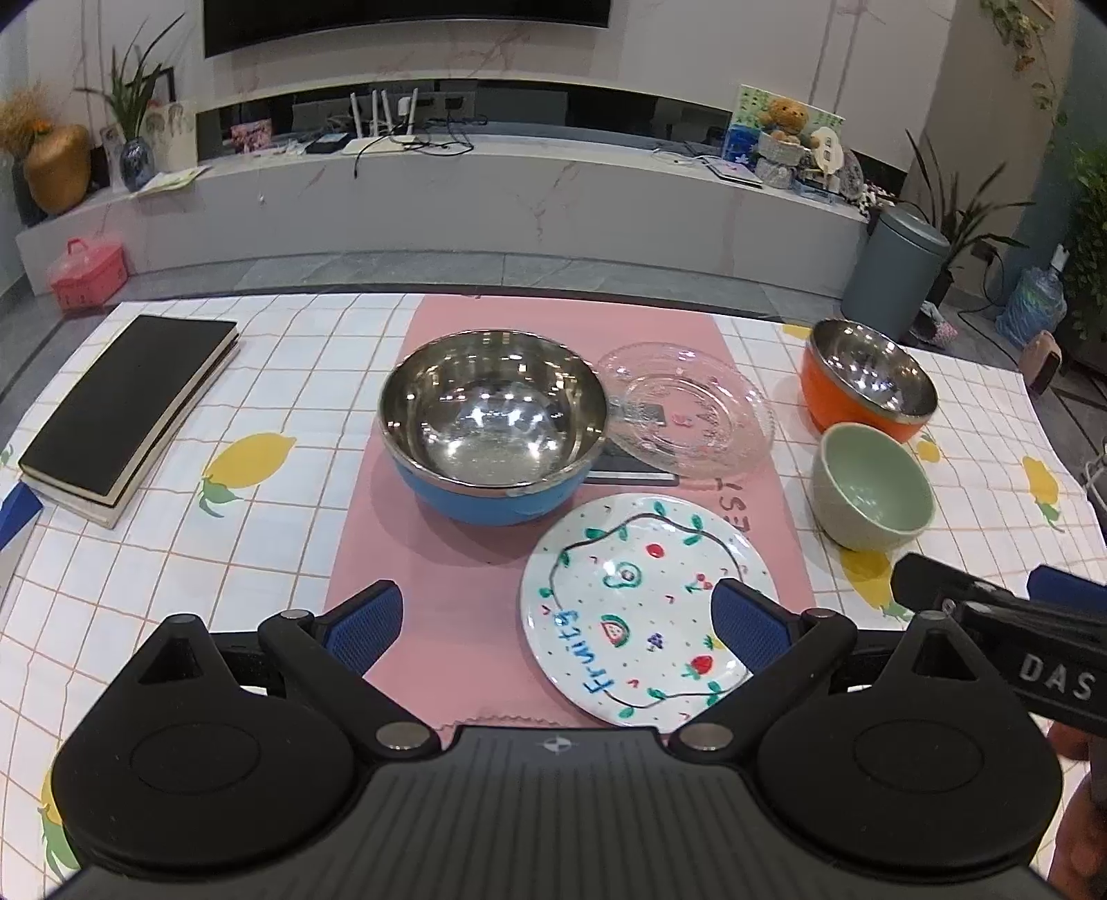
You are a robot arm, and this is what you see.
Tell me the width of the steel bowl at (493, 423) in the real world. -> 12.2 cm
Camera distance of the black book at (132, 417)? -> 30.7 cm
